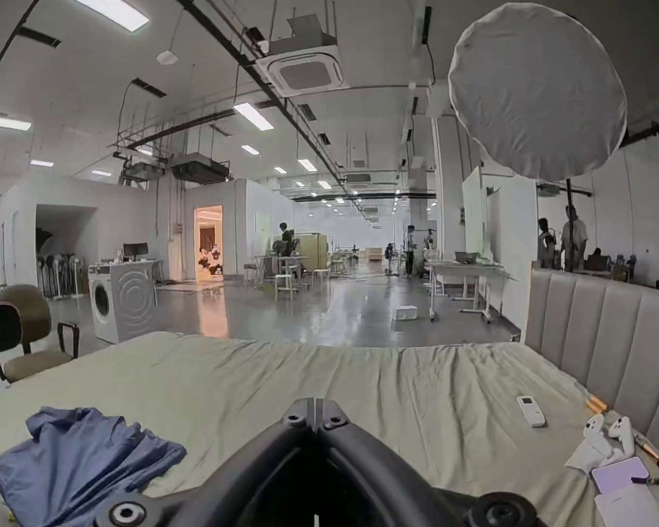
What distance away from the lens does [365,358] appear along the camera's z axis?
102.3cm

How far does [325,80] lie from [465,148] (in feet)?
13.280

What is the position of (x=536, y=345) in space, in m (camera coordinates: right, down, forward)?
(0.882, 0.327, 0.910)

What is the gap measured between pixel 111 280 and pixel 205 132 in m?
6.624

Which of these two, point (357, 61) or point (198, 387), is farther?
point (357, 61)

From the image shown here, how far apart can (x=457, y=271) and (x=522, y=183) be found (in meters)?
1.369

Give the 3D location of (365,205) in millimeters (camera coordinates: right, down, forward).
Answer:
(1081, -1730, 8025)

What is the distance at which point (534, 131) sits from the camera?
2.989 feet

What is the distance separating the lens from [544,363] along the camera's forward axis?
78.5 centimetres

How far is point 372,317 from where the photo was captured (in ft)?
12.010

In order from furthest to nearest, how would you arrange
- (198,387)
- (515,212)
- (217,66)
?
(217,66)
(515,212)
(198,387)

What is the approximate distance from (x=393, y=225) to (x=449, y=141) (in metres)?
2.956

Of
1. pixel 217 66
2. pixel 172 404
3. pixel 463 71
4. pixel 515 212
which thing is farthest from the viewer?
pixel 217 66

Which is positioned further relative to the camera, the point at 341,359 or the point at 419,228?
the point at 419,228

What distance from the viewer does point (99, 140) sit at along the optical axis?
6333 millimetres

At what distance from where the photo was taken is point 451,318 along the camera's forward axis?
3369mm

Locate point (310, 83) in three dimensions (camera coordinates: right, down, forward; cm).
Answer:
(-23.3, -254.8, 332.3)

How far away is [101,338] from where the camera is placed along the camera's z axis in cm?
225.0

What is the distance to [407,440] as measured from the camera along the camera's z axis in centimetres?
52.0

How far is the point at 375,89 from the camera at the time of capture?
20.412 ft

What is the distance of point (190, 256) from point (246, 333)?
5.830m

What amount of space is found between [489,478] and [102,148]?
10.606m

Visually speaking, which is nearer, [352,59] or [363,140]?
[352,59]
